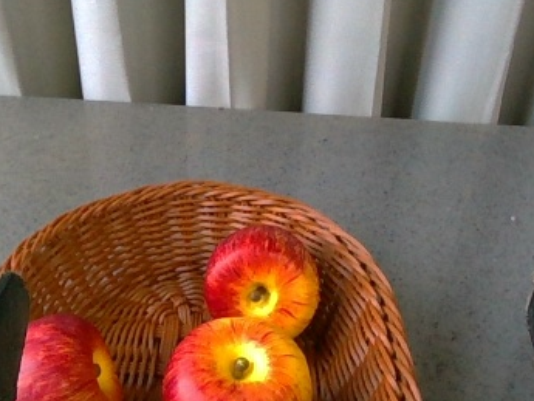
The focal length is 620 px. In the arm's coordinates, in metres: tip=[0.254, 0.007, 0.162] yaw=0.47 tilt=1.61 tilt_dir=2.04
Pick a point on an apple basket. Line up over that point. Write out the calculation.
Apple basket: pixel (118, 260)
Spot straight below the gripper: below the image
Offset right in the image ≈ -0.069 m
Offset up in the image ≈ 0.266 m
Image right, in the arm's axes = (cos(yaw), sin(yaw)) = (cos(0.47), sin(0.47)) = (0.892, 0.453)
Image up, in the arm's axes = (-sin(yaw), cos(yaw)) = (-0.453, 0.892)
Move = offset right × image right + offset up × image up = -0.069 × (0.892, 0.453) + 0.266 × (-0.453, 0.892) = (-0.182, 0.206) m
Target = tip + move = (0.254, 0.007) + (-0.182, 0.206) = (0.072, 0.213) m
Distance to move = √((-0.182)² + 0.206²) = 0.275 m
Lined up before the move (within 0.02 m)? 0.275 ≥ 0.02, so no
